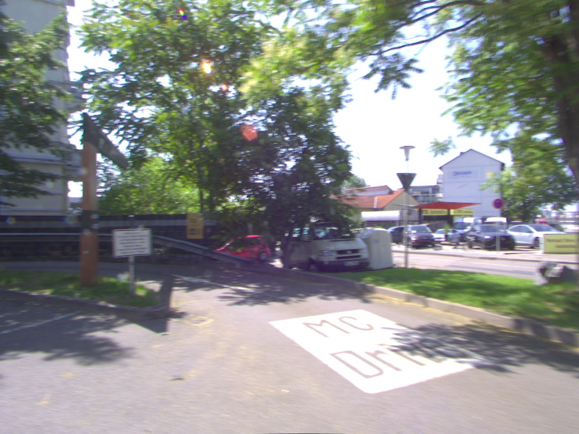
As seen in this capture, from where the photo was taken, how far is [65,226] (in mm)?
12915

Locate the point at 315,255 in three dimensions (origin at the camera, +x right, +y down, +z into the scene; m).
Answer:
(0.85, 1.17, 11.32)

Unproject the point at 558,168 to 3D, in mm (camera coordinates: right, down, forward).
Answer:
(7630, -1329, 9845)

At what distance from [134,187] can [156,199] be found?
479 centimetres

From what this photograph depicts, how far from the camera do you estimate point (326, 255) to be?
1090 cm

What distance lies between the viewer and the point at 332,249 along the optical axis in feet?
35.9

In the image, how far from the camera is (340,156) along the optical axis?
484 inches

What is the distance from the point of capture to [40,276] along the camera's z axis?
25.0 ft

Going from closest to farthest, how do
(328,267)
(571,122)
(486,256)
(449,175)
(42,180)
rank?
(571,122) → (42,180) → (328,267) → (486,256) → (449,175)

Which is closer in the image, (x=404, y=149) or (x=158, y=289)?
(x=158, y=289)

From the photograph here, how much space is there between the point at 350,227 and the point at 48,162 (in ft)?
47.8

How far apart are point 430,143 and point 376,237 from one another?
3.97 metres

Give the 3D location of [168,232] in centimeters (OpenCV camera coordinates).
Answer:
(-434, 55, 1293)

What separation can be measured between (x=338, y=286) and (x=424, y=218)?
154 feet

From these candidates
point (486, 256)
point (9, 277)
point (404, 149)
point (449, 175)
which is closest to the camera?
point (9, 277)

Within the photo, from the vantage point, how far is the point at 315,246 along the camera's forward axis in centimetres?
1134

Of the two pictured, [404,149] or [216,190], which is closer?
[216,190]

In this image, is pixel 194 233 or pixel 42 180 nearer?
pixel 42 180

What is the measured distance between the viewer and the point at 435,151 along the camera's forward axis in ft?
37.2

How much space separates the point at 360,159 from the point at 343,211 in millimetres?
3908

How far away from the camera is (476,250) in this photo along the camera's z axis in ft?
75.0

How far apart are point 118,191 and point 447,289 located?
1497 centimetres

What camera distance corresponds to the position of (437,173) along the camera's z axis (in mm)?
69389
